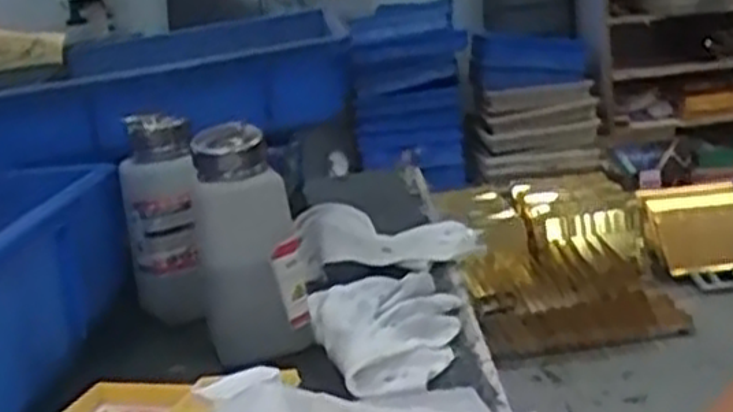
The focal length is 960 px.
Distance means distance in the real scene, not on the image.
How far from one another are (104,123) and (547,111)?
236.8cm

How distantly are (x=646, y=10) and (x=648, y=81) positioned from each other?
0.22m

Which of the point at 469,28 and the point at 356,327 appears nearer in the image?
the point at 356,327

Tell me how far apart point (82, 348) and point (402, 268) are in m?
0.20

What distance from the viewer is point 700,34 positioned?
2.69m

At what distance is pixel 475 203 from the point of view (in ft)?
9.58

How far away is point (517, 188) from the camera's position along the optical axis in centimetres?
272.1

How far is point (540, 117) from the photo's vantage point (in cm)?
285.1

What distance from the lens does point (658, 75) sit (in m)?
2.79

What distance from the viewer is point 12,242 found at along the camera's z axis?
0.45m

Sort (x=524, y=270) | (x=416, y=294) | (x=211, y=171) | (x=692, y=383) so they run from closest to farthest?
(x=211, y=171) < (x=416, y=294) < (x=692, y=383) < (x=524, y=270)

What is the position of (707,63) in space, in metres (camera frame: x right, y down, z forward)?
(0.953, -0.398, 2.723)

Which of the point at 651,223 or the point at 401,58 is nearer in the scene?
the point at 651,223

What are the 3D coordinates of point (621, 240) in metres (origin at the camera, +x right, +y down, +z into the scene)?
(0.650, 0.087, 2.478)

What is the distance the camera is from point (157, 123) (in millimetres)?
581

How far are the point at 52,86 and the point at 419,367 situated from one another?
0.32 meters

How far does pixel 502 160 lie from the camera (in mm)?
2779

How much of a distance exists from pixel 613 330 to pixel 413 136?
2.822 ft

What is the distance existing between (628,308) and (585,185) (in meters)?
0.55

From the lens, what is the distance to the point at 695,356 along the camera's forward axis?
212.1 cm

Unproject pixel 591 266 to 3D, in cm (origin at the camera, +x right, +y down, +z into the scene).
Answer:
(55.7, 14.9, 240.4)

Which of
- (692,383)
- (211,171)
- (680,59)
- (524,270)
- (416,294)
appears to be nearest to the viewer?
(211,171)

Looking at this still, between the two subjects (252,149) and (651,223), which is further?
(651,223)
